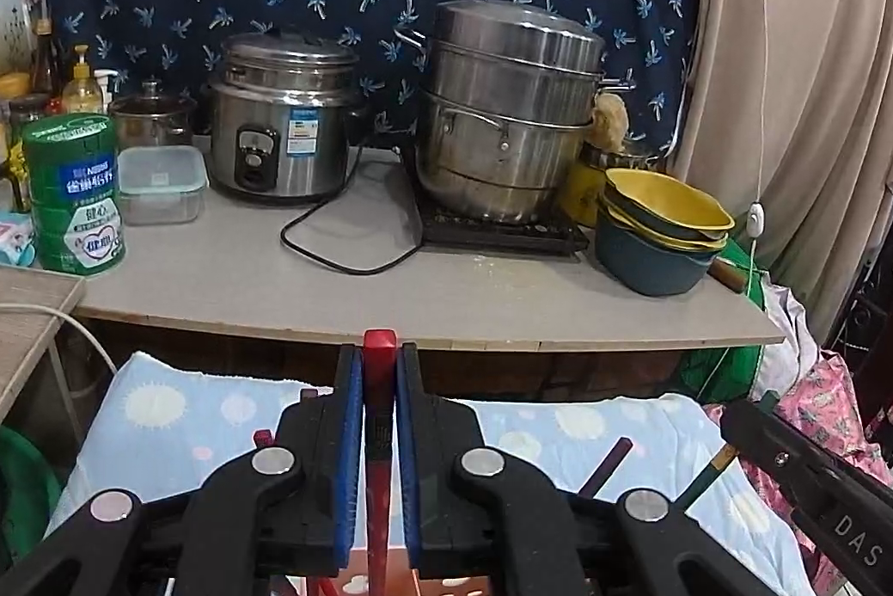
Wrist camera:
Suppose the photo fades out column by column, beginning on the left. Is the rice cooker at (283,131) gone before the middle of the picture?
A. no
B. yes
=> B
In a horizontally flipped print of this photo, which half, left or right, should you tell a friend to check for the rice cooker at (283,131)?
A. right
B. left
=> A
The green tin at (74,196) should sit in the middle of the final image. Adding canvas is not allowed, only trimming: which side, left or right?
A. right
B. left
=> A
